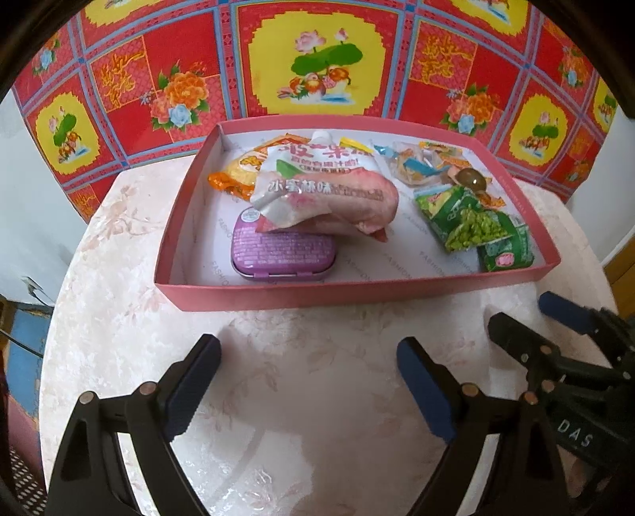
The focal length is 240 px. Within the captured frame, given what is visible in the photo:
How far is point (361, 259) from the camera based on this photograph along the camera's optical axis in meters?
0.145

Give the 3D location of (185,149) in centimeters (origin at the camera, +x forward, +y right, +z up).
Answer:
(21.0, -12.8, 12.7)

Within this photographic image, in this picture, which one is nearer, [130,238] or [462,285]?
[462,285]

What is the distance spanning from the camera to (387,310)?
0.425 ft

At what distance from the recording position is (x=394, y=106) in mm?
184

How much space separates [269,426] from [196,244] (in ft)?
0.386

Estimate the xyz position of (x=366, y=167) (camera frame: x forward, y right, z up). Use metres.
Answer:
(0.119, 0.032, 0.055)

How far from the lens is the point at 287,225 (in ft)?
0.354

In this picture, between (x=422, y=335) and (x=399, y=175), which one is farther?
(x=399, y=175)

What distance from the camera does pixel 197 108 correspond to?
0.173 meters

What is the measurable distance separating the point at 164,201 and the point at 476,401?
9.23 inches

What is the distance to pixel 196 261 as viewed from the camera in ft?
0.462

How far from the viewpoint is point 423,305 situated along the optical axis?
0.131 metres

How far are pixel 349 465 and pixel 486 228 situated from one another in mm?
155

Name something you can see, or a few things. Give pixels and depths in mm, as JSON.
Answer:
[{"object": "pale brocade tabletop", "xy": [310, 397], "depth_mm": 105}, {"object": "purple tin", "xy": [284, 250], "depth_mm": 127}]

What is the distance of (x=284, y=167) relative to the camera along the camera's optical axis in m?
0.110

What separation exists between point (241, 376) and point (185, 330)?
0.134ft
